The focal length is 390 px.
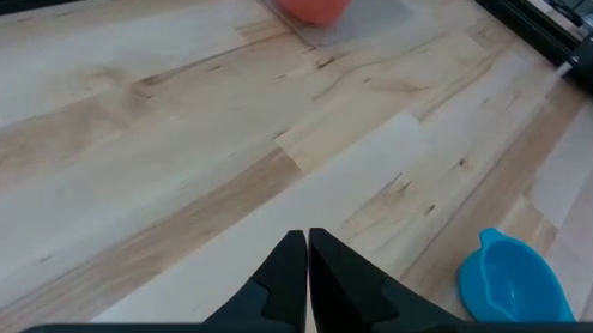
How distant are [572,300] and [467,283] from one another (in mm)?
118

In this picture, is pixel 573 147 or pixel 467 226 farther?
pixel 573 147

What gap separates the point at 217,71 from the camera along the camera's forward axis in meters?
0.319

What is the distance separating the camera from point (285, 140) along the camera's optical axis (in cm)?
30.3

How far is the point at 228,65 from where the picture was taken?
32.7 centimetres

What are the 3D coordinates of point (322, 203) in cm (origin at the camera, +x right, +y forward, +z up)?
(1.8, 28.3, -2.7)

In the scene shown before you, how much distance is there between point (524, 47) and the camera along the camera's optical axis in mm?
565

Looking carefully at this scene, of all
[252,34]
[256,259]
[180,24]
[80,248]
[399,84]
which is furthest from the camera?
[399,84]

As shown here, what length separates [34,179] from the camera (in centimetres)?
21.5

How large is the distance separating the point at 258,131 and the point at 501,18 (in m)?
0.475

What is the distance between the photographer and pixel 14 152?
219 mm

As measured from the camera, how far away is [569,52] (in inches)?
22.33

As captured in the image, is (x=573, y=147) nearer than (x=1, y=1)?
No

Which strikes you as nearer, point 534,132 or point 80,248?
point 80,248

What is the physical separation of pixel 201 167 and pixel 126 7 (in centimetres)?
16.7

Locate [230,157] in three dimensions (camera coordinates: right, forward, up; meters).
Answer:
(-0.048, 0.275, 0.006)

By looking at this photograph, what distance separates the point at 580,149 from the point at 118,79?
19.33 inches

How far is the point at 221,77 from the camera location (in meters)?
0.317

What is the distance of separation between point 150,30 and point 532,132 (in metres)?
0.408

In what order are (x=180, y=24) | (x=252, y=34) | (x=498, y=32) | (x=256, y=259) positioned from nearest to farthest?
(x=256, y=259) < (x=180, y=24) < (x=252, y=34) < (x=498, y=32)

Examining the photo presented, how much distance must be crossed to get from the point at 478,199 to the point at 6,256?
34.8 cm

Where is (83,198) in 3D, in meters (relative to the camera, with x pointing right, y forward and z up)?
(-0.126, 0.219, -0.019)

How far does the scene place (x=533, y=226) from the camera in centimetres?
35.5
